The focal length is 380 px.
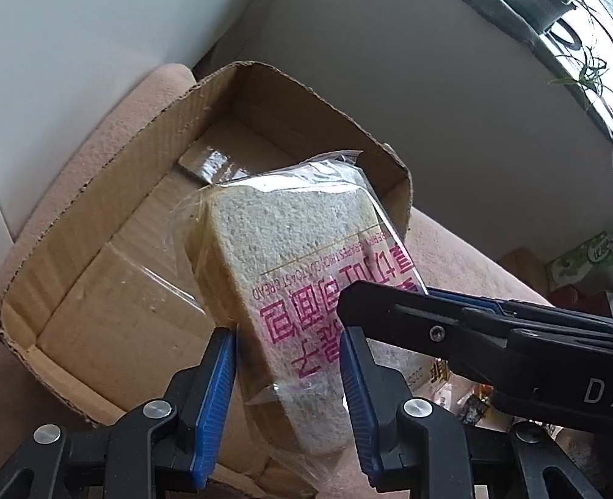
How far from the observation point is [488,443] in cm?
7.0

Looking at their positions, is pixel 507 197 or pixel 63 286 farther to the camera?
pixel 507 197

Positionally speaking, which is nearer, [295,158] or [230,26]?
[295,158]

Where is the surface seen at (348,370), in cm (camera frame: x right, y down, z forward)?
(1.2, 3.4, 10.1)

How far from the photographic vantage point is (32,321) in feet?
0.50

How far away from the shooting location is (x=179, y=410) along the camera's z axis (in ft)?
0.25

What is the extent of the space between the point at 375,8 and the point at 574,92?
439 millimetres

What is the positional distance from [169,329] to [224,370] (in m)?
0.12

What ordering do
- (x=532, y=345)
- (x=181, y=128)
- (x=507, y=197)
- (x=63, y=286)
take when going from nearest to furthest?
(x=532, y=345) < (x=63, y=286) < (x=181, y=128) < (x=507, y=197)

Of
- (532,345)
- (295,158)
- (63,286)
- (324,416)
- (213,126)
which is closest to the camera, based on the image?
(532,345)

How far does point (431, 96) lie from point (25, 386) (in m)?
0.78

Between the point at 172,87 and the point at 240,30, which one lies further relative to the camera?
the point at 240,30

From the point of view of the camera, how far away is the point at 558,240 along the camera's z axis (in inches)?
36.81

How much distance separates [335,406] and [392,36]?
2.199 feet

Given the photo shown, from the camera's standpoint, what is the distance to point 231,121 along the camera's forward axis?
30.1cm

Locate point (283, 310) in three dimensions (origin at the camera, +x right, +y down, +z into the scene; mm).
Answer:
(-7, 20, 122)

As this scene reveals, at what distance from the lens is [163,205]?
24.1cm

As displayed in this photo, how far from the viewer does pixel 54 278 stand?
0.532ft

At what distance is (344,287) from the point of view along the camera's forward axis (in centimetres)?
13.5

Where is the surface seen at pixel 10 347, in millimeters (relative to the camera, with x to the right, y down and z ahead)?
(-118, 40, 112)

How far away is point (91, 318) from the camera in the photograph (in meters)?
0.19

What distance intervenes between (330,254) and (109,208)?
0.444 ft

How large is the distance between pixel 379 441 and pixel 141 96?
31.4 centimetres
